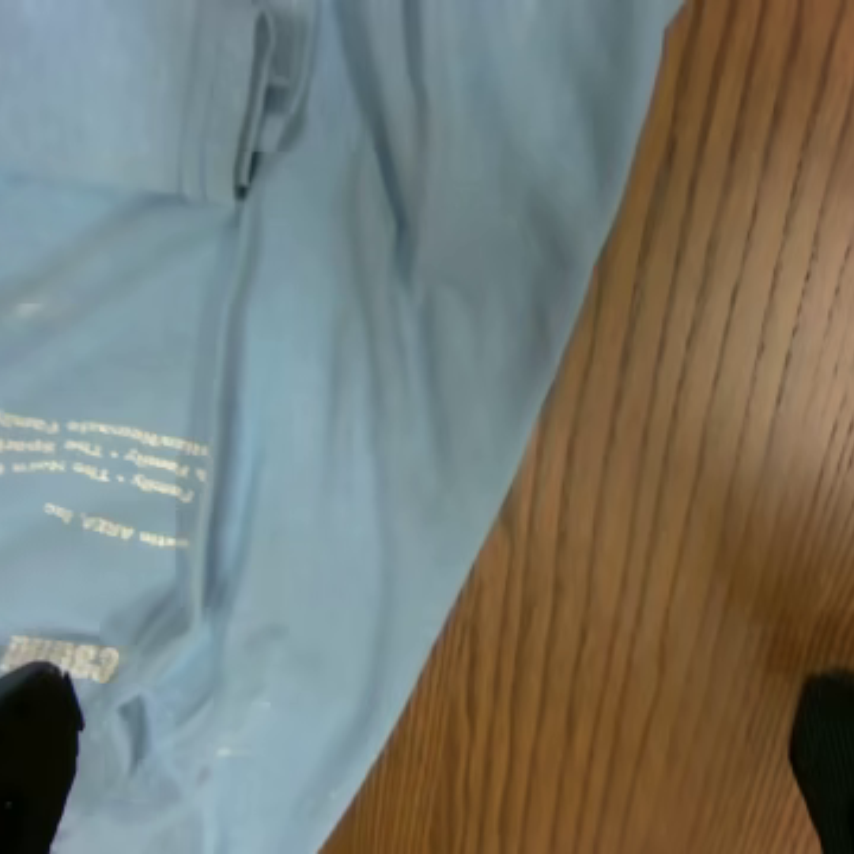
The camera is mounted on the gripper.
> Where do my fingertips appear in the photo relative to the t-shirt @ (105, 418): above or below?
below
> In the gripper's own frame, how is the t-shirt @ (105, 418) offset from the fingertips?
left by 0.109 metres, down by 0.032 metres, forward by 0.158 metres
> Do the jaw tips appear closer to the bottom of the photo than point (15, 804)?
nope
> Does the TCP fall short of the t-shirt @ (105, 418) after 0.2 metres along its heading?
nope
